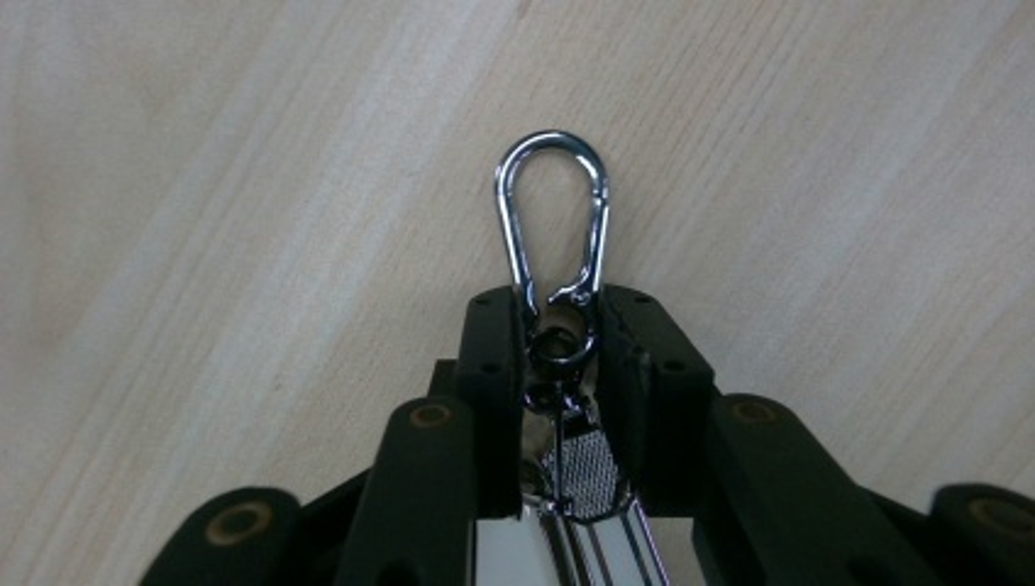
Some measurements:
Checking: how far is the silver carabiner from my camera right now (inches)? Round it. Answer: 4
